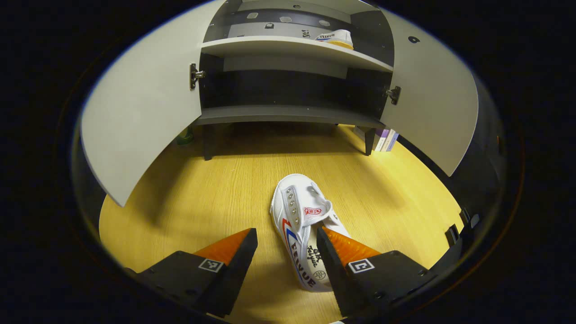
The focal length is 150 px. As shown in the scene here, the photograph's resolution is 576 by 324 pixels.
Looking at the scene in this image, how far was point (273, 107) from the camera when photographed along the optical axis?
1.022 feet

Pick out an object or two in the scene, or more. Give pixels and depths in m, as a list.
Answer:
- wooden floor (216, 189): 0.270 m
- shoe cabinet (288, 114): 0.274 m
- white shoe (301, 225): 0.152 m

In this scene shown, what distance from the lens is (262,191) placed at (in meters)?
0.280

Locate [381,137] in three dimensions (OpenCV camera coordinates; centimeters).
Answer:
(31.9, -10.5, 40.4)

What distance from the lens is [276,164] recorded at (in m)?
0.352

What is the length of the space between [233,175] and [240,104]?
20.7 centimetres

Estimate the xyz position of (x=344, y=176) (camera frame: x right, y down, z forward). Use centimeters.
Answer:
(14.0, 3.4, 33.2)

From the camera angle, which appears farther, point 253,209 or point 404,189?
point 404,189

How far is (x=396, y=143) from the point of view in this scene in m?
0.547

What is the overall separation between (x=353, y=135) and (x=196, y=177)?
1.861 ft

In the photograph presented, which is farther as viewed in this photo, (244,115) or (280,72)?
(280,72)

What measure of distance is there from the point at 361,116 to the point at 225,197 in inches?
16.11

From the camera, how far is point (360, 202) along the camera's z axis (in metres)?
0.269

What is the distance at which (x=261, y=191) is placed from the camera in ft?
0.919

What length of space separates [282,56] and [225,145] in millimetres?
420

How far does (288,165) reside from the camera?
35.0 cm

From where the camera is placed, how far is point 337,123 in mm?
301

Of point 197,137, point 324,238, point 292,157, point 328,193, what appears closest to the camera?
point 324,238
